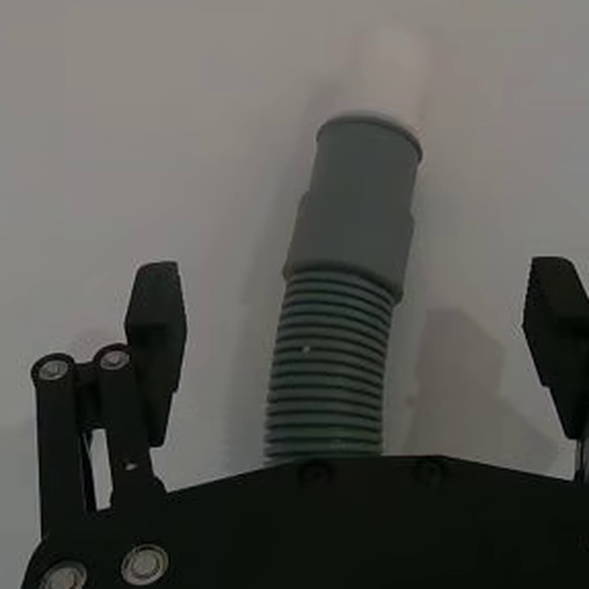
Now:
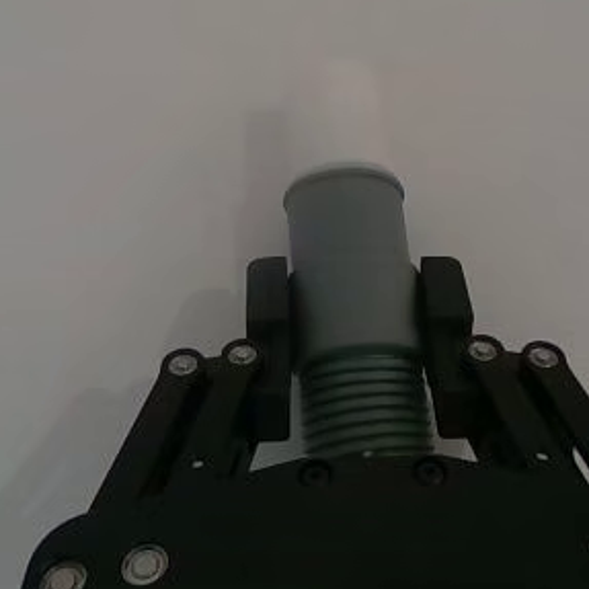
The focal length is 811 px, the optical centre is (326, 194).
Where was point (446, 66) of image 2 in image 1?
[480, 26]
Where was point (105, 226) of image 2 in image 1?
[185, 180]
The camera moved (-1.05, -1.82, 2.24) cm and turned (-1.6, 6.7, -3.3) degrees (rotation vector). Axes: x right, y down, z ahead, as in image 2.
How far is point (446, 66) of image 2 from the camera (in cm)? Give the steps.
In image 1: (480, 26)
Lens distortion: small
Corrected for the turn = (480, 26) rotated by (1.6, -6.7, 3.3) degrees = (394, 11)
Parallax in y = 11 - 66 = -55 px
Pixels from centre = 11 - 194 = -183 px
Depth = (focal length × move down - pixels from centre × move ahead) / parallax = (811 × (-1.82) - (-183) × 2.24) / (-55) = (-1476.02 - (-409.92)) / (-55) = -1066.1 / (-55) = 19.4 cm
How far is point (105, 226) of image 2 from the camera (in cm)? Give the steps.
In image 1: (185, 180)
Lens distortion: small
Corrected for the turn = (185, 180) rotated by (1.6, -6.7, 3.3) degrees = (86, 145)
Parallax in y = 145 - 226 = -81 px
Pixels from centre = 145 - 194 = -49 px
Depth = (focal length × move down - pixels from centre × move ahead) / parallax = (811 × (-1.82) - (-49) × 2.24) / (-81) = (-1476.02 - (-109.76)) / (-81) = -1366.26 / (-81) = 16.9 cm
